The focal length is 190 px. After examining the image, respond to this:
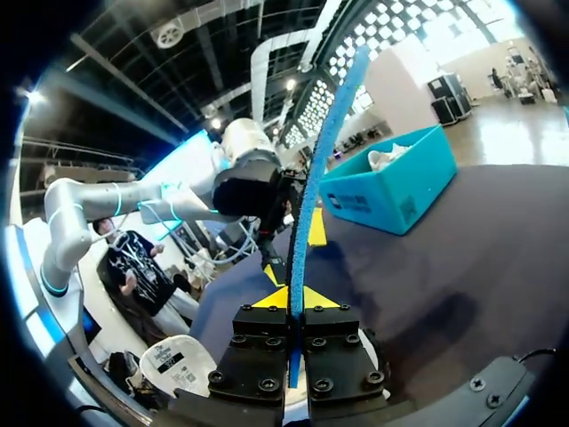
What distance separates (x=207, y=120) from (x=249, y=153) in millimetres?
6886

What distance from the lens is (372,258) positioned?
340 millimetres

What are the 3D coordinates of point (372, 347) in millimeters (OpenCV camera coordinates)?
(64, 111, 124)

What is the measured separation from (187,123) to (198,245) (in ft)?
13.653

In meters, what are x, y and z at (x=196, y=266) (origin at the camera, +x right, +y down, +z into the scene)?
(-2.172, 1.036, 3.558)

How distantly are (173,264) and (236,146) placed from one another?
3.831m

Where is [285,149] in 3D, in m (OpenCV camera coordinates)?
(-0.466, -2.857, 7.412)

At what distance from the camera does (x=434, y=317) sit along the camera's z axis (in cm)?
15.8

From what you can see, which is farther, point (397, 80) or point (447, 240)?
point (397, 80)

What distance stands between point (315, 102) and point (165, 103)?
5828 mm

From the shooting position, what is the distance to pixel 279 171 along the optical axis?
25.7 centimetres

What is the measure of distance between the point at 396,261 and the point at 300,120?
8385 mm

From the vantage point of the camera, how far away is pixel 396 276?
0.261m

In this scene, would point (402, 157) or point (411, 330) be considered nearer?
point (411, 330)

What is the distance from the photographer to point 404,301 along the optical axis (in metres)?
0.211

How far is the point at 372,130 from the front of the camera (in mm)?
5839

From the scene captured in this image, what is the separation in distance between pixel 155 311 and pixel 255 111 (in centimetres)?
708.5

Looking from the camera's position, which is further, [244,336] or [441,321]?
[441,321]

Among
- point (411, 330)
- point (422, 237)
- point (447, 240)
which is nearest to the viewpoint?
point (411, 330)

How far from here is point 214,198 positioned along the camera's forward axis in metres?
0.235

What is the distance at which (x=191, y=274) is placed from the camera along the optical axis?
11.648ft

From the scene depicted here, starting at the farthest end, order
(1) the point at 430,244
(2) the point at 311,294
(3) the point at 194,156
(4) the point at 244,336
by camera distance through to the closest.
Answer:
(3) the point at 194,156, (1) the point at 430,244, (2) the point at 311,294, (4) the point at 244,336

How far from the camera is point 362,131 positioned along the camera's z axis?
244.29 inches
